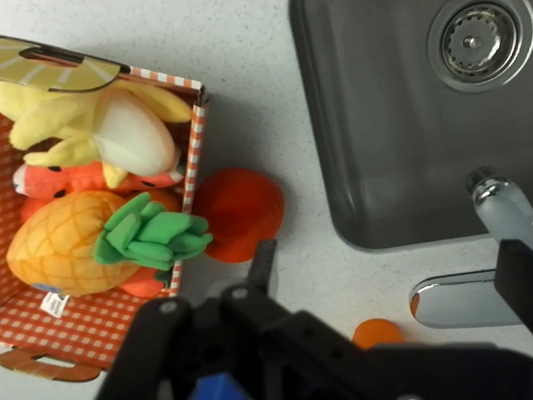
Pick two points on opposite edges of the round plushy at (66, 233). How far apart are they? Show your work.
Physical span ≈ 7.3 cm
Endpoints: (59, 198), (79, 295)
Span in pixels = √((79 - 59)² + (295 - 198)²) = 99 px
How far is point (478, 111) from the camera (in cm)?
40.7
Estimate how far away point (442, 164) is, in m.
0.413
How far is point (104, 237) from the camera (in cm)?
27.6
